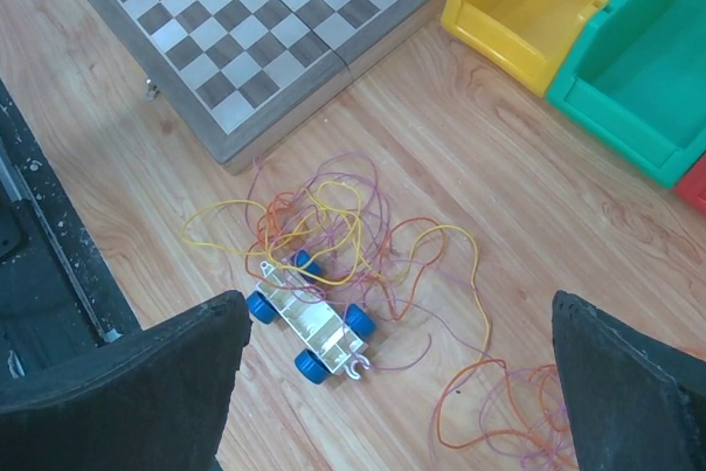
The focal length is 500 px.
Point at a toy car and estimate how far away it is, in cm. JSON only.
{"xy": [331, 332], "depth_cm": 37.6}
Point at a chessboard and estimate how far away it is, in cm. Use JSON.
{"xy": [249, 40], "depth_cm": 47.5}
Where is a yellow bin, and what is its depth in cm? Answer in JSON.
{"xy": [520, 8], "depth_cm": 46.7}
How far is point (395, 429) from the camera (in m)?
0.37
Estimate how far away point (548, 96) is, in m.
0.40
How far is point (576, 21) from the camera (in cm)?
36.7
